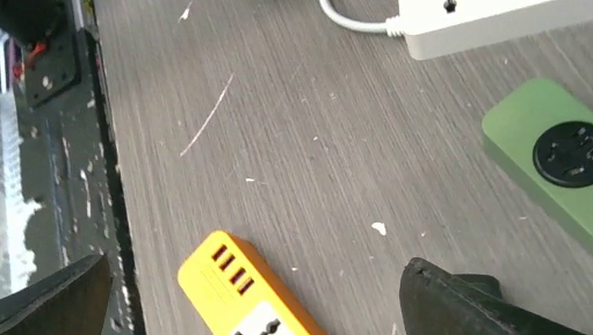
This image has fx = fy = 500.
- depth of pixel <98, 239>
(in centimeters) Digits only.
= 41.3
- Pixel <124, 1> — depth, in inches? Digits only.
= 20.2
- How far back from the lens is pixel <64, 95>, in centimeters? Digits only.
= 49.6
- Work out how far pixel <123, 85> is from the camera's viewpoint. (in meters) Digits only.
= 0.469
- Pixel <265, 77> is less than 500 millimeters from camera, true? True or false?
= True
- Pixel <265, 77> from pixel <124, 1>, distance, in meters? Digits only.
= 0.211
